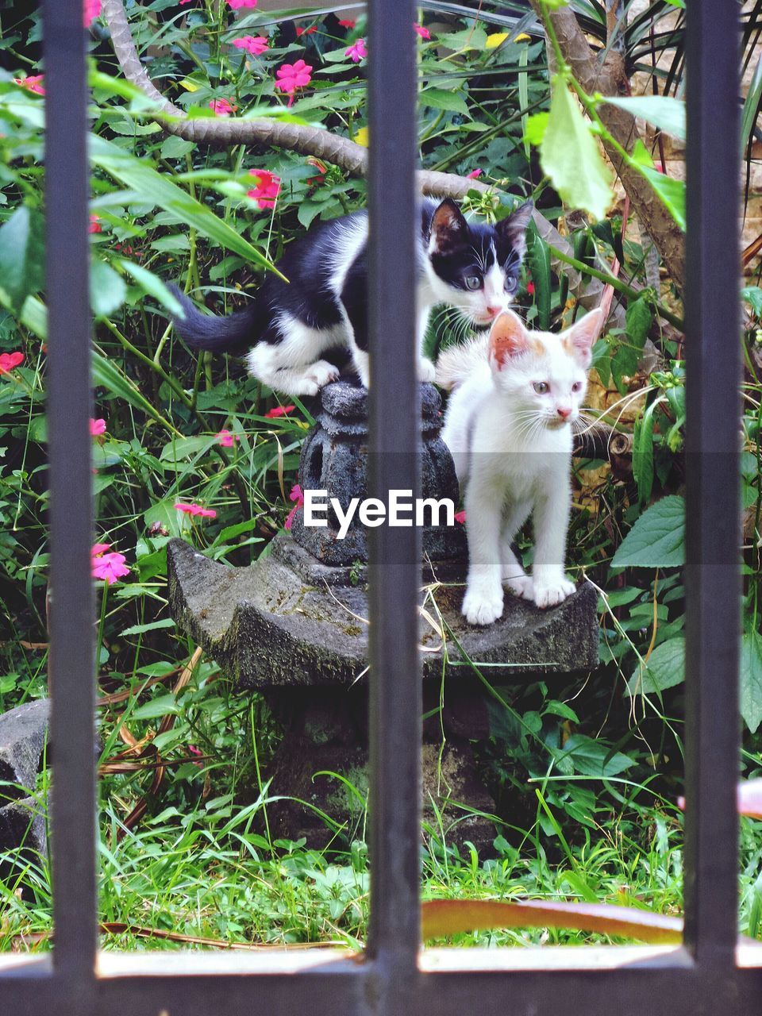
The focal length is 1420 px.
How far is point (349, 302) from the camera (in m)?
1.165
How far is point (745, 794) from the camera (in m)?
0.563
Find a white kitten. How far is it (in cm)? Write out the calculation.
Position in the image: (516, 453)
Endpoints: (492, 621), (519, 319)
Size in pixels = sqrt((519 - 492)^2 + (621 - 319)^2) = 303 px
Actual size: about 23.1 cm
Distance = focal length * actual size / size in pixels = 1420 * 23.1 / 303 = 108.3 cm
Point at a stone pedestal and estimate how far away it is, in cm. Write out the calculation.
Position in the image: (326, 642)
Endpoints: (305, 439), (485, 849)
Size in pixels = sqrt((485 - 305)^2 + (849 - 439)^2) = 448 px
Actual size: about 34.5 cm
Distance = focal length * actual size / size in pixels = 1420 * 34.5 / 448 = 109.4 cm
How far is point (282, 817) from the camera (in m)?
1.109
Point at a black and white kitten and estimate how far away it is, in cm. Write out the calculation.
Position in the image: (344, 296)
Endpoints: (191, 348), (523, 238)
Size in pixels = sqrt((523 - 191)^2 + (348 - 238)^2) = 350 px
Actual size: about 29.7 cm
Distance = focal length * actual size / size in pixels = 1420 * 29.7 / 350 = 120.5 cm
